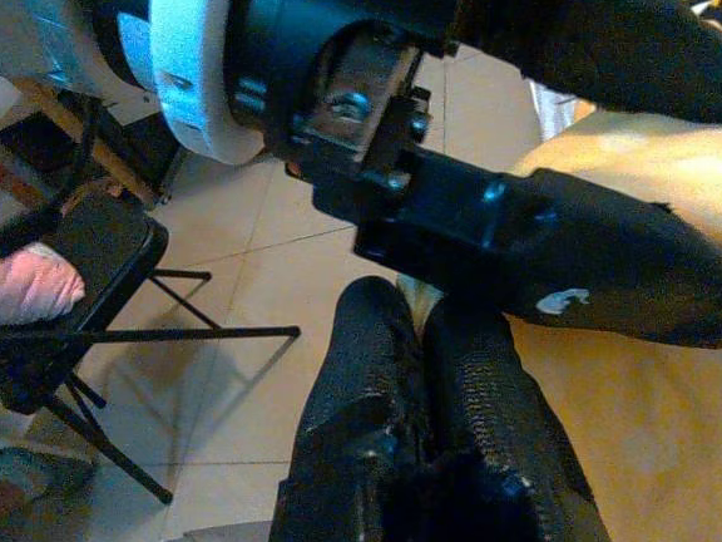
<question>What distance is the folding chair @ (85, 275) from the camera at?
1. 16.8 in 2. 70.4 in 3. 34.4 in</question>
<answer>3. 34.4 in</answer>
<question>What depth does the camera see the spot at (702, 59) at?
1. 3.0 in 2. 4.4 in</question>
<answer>2. 4.4 in</answer>
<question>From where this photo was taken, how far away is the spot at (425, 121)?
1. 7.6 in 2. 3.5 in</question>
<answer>2. 3.5 in</answer>
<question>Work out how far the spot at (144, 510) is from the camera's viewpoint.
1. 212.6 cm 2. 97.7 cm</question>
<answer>2. 97.7 cm</answer>
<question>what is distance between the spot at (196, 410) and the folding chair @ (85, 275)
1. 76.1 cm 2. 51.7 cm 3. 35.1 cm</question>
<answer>3. 35.1 cm</answer>
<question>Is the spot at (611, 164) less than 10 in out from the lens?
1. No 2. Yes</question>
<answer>2. Yes</answer>
